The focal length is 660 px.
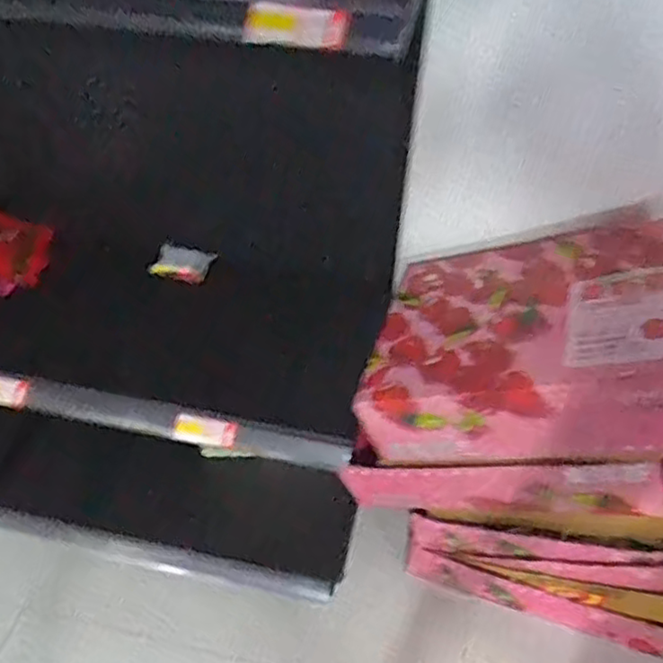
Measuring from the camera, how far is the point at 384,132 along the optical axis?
1.030 m

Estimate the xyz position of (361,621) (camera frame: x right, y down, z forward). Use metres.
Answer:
(0.058, 0.561, 1.277)

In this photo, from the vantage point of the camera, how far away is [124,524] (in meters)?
1.496

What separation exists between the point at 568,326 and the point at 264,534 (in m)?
0.925

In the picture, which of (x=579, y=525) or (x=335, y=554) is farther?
(x=335, y=554)

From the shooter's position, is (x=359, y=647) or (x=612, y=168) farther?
(x=359, y=647)

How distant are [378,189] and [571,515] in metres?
0.598

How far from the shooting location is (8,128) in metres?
1.132

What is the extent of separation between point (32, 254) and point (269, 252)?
439 millimetres

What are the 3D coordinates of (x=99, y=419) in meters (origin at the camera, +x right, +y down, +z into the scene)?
(-0.361, 0.136, 1.026)

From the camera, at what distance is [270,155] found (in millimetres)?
1101

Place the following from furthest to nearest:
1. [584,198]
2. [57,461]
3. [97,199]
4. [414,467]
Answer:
[57,461] > [97,199] > [584,198] > [414,467]

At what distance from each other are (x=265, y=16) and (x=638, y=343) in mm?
556

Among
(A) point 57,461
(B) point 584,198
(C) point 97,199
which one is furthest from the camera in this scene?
(A) point 57,461

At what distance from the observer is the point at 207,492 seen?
1.502 meters

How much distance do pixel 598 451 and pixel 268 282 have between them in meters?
0.705

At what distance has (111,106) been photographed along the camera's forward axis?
1084 mm

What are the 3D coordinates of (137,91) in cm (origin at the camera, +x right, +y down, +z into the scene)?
(-31.3, -38.7, 106.2)

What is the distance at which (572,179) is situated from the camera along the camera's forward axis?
1.048 metres

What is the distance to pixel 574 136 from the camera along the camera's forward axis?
94.0cm

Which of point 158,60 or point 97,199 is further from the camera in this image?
point 97,199

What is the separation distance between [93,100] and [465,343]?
71.6cm

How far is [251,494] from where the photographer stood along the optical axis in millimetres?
1504
